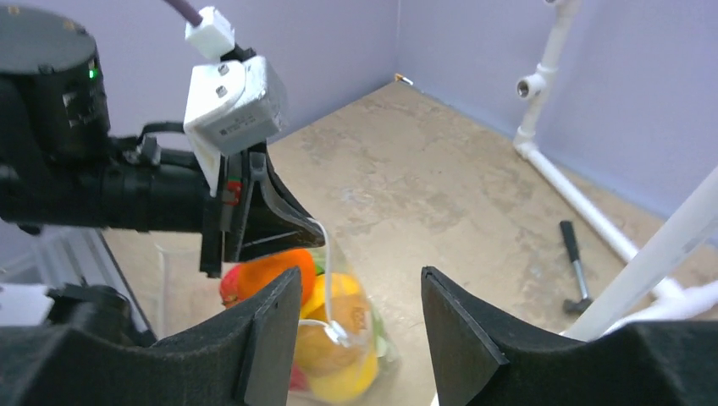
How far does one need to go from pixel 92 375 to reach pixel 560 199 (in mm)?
708

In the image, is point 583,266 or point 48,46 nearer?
point 48,46

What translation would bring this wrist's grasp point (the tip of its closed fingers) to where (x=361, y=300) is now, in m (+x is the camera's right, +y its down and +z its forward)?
(-0.003, 0.067, 0.220)

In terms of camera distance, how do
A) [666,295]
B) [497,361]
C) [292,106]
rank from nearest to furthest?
[497,361] → [666,295] → [292,106]

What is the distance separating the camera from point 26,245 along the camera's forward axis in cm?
58.2

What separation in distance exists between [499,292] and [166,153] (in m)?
0.460

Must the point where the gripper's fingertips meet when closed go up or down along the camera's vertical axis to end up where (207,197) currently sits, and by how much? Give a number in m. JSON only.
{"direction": "up", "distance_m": 0.033}

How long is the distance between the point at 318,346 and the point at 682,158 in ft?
2.018

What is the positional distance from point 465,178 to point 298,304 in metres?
0.594

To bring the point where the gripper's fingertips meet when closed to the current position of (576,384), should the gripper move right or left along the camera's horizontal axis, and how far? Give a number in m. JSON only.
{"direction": "right", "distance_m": 0.028}

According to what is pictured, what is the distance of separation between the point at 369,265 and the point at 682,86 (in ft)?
1.688

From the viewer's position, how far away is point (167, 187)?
0.227m

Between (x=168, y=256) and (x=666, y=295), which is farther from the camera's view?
(x=168, y=256)

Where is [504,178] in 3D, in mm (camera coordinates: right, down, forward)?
(256, -54, 679)

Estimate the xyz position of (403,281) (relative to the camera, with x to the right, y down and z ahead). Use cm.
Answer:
(5.5, 10.8, 54.1)

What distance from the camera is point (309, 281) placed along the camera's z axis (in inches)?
13.77

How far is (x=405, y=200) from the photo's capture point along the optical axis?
2.132 ft

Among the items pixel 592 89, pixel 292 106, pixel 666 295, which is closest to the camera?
pixel 666 295

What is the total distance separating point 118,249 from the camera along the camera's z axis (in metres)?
0.591

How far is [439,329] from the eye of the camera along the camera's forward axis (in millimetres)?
109

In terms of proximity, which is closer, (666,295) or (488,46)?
(666,295)

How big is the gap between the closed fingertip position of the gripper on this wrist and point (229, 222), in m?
0.128

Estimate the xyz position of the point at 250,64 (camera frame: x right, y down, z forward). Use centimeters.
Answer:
(-6.0, -7.5, 19.1)

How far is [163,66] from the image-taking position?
0.563 metres

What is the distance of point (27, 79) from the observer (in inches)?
6.09

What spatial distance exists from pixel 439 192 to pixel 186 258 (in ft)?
1.428

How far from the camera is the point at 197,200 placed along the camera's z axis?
235 mm
